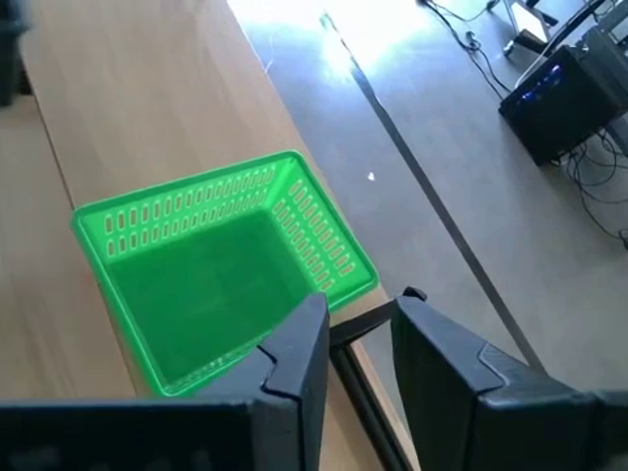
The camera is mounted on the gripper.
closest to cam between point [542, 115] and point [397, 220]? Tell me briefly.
Point [397, 220] is the nearer one.
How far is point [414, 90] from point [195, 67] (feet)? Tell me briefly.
Roughly 7.4 ft.
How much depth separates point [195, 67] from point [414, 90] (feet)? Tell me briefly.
Around 6.7 ft, I think.
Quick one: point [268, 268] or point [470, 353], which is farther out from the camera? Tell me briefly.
Point [268, 268] lies farther out.
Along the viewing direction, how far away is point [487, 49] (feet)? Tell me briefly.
10.1 ft, roughly.
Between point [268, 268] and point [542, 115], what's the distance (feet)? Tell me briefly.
roughly 9.0 ft
